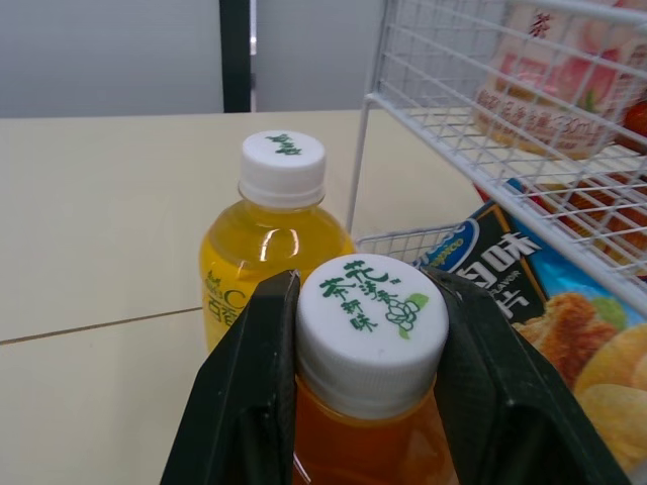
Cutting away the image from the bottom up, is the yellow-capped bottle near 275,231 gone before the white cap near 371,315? no
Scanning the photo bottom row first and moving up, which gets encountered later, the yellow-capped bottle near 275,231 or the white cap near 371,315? the yellow-capped bottle
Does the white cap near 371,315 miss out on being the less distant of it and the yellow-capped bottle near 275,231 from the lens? no
